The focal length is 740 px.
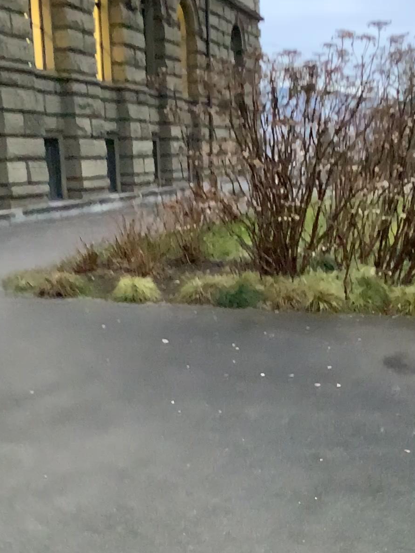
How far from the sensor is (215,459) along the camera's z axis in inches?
146

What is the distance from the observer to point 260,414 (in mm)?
4312

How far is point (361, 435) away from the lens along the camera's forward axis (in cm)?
400

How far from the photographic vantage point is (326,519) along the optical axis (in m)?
3.07

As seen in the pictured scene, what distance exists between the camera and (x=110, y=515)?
3098mm

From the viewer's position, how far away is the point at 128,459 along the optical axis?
3.68 m

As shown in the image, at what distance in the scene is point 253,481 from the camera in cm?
346

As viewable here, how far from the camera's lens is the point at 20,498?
3257 mm
